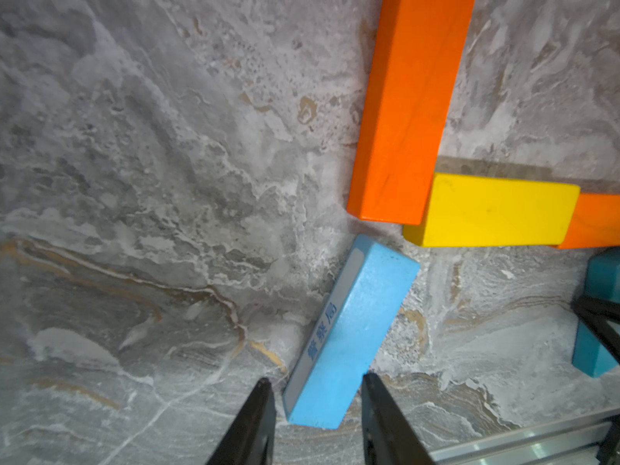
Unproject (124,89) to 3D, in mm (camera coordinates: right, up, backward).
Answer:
(-57, 41, -83)

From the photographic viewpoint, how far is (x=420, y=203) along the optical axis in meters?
0.10

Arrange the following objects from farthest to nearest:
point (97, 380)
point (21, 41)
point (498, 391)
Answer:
point (498, 391) > point (97, 380) > point (21, 41)

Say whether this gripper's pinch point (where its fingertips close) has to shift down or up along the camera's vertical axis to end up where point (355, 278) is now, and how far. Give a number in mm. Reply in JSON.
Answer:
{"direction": "up", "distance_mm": 35}

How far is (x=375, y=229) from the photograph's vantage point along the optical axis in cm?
11.9

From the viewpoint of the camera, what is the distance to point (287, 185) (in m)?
0.10

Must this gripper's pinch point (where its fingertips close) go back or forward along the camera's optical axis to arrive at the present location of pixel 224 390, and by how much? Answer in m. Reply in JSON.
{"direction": "forward", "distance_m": 0.025}

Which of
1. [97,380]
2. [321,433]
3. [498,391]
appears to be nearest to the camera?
[97,380]

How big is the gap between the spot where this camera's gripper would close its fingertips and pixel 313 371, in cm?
2.0

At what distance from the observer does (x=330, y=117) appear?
0.331 ft

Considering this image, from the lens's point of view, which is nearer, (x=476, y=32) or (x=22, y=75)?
(x=22, y=75)

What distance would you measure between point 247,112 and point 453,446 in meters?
0.24

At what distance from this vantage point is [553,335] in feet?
0.59

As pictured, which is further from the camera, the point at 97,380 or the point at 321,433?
the point at 321,433

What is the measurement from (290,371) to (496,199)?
12.2 centimetres

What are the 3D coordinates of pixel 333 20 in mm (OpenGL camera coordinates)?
(8, 70, -93)

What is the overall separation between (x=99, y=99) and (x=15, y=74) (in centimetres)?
1.9

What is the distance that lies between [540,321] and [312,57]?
0.21m

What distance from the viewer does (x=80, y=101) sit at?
3.18 inches

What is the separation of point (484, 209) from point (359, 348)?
0.265 feet

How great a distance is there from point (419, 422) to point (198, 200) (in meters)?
0.18

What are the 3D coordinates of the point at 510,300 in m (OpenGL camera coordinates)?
(0.125, -0.040, -0.157)

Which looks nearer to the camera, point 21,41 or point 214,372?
point 21,41

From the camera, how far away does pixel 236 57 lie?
8.8 cm

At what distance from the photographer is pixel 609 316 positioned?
15.7cm

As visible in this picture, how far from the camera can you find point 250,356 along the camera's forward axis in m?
0.12

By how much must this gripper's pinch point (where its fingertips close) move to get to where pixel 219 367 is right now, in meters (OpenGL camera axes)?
(-0.043, -0.004, -0.022)
